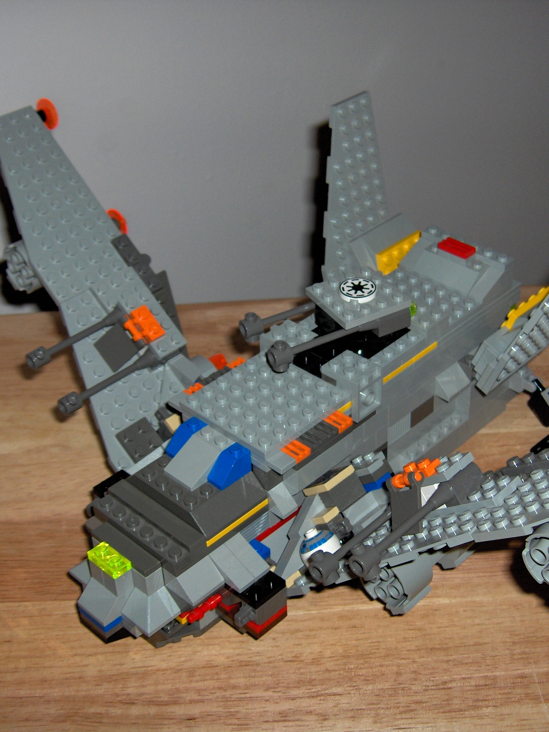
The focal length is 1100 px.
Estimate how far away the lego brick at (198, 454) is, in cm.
42.1
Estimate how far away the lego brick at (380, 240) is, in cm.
53.1
